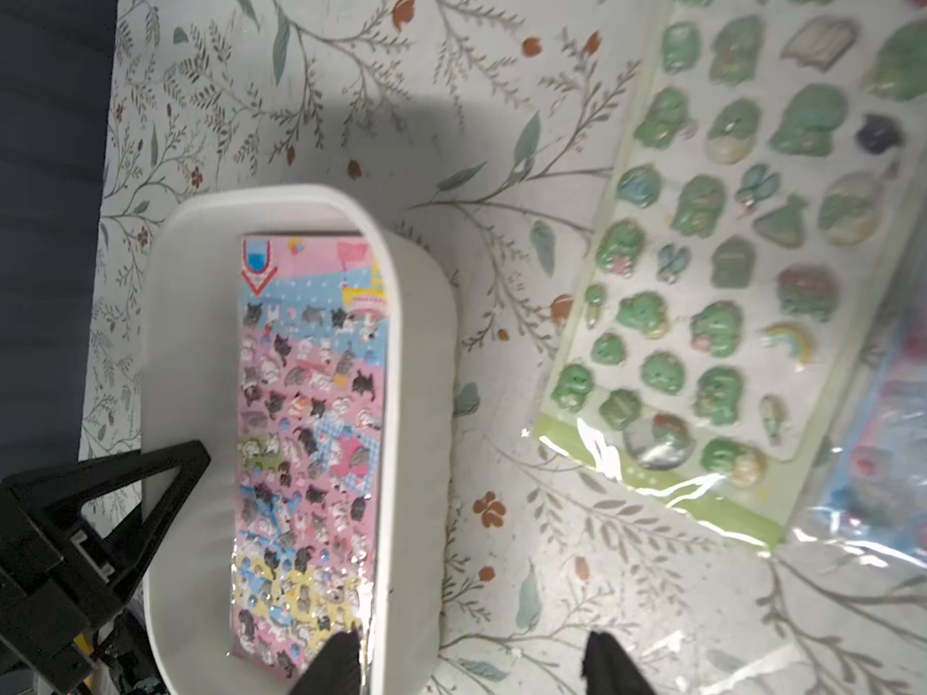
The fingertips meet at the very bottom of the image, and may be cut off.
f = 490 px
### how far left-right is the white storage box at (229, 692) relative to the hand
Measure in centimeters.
left by 13.5 cm

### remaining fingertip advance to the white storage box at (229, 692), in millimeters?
105 mm

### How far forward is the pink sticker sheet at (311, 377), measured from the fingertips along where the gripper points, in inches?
6.2 in

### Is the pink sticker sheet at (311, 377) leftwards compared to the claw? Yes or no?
yes

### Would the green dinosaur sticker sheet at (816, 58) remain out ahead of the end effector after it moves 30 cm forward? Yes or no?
no

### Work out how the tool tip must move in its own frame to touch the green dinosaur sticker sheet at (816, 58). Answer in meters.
right by 0.106 m; up by 0.104 m; forward by 0.118 m

